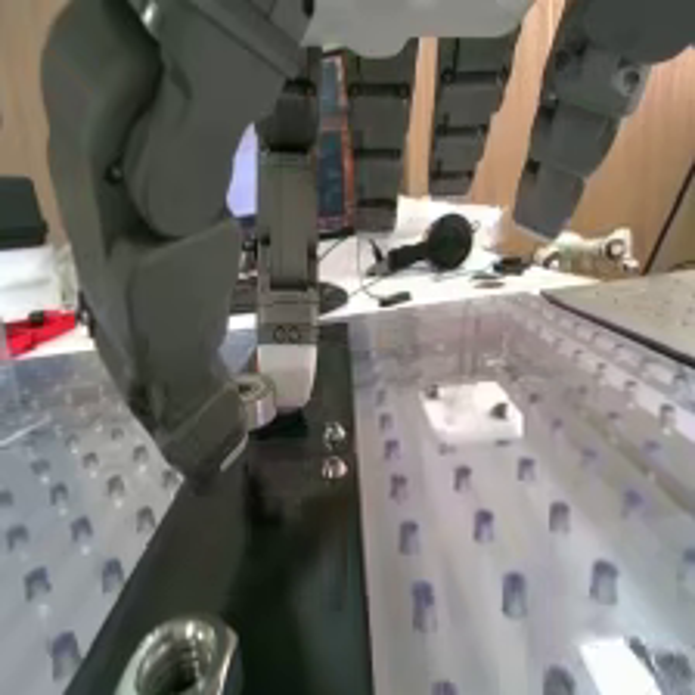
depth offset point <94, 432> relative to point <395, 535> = 99 millimetres.
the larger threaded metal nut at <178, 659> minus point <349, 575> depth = -34 millimetres.
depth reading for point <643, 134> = 2514 millimetres.
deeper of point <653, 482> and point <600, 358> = Point <600, 358>.
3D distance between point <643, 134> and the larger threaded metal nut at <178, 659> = 3173 millimetres.
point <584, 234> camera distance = 2603 millimetres.
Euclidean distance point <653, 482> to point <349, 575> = 110 millimetres.
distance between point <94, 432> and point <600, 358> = 289 millimetres.
